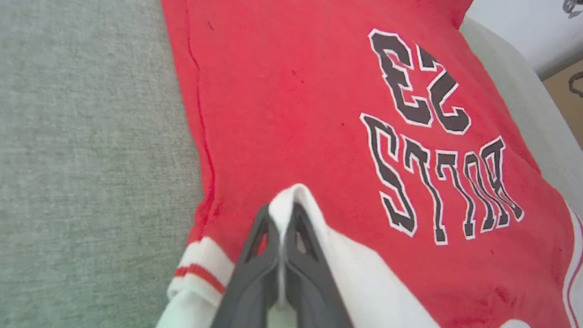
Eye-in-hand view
Q: Distance of the striped cuff at 199,266 from camera < 20 cm? (yes/no)
A: yes
Q: Give an estimate of the distance between point 102,41 and the striped cuff at 199,266. I need it in centimetres.
A: 9.6 cm
Q: Please tell me the depth of point 287,43 as seen from the camera. I need it in centimetres.
A: 17.7 cm
Q: Not the pixel distance, the real one: how far is point 256,197 from point 473,296 in centimetres?
A: 14.0 cm
Q: Work out whether point 473,296 or point 150,241 is the more distant one.
A: point 473,296
Q: Point 256,197 is it farther from camera than point 482,168? (yes/no)
A: no
